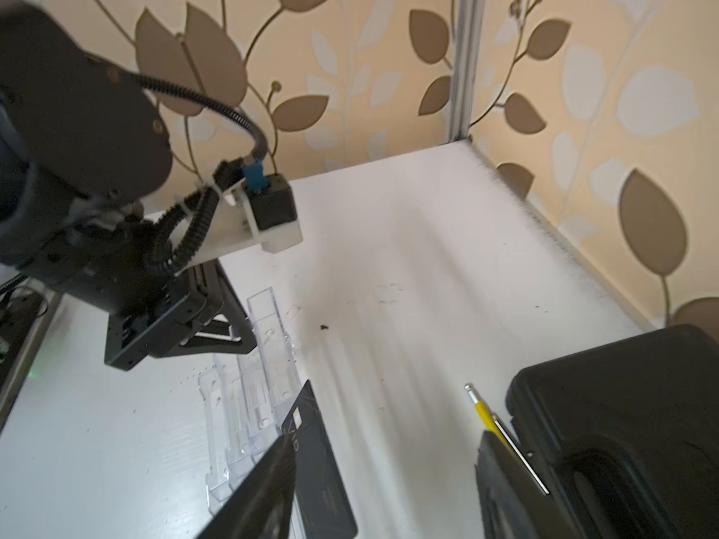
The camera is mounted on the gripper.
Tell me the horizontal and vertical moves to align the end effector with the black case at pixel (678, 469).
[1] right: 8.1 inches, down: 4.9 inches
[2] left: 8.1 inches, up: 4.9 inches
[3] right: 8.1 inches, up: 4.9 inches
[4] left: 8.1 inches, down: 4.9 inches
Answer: [1] right: 8.1 inches, down: 4.9 inches
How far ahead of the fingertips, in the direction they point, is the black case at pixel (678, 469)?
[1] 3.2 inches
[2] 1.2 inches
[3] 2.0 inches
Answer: [1] 3.2 inches
